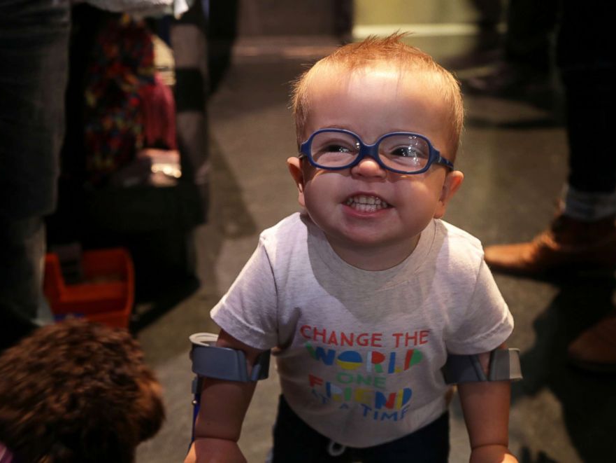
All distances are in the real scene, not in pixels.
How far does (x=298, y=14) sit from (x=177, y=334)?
269cm

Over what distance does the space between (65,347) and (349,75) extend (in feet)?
1.50

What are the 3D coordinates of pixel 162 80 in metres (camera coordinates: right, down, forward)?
(-0.37, -0.39, 1.85)

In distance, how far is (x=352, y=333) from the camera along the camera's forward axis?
2.81 ft

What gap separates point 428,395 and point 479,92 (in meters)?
2.42

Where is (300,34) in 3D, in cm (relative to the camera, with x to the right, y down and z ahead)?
(-4, -107, 389)

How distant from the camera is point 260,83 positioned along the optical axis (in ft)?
11.0

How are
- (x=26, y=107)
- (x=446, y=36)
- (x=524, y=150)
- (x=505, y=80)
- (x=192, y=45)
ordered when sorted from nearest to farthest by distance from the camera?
(x=26, y=107) → (x=192, y=45) → (x=524, y=150) → (x=505, y=80) → (x=446, y=36)

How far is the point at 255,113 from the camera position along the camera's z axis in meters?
2.95

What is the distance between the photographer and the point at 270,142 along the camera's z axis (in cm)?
266

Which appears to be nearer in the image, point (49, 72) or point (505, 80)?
point (49, 72)

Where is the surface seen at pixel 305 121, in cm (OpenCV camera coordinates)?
(0, -12, 80)

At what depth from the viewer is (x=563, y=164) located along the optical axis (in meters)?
2.48

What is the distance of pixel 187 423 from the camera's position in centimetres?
130

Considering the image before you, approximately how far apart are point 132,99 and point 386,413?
1.07 meters

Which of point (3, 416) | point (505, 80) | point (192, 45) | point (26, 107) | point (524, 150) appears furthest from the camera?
point (505, 80)

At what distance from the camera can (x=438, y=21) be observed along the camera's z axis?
4.07m

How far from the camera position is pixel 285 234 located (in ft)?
2.91

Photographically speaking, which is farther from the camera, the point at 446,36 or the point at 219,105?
the point at 446,36

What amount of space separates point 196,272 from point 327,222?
42.5 inches

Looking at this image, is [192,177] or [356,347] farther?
[192,177]

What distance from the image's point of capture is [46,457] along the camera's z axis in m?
0.76

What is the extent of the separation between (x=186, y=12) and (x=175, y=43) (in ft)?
0.22
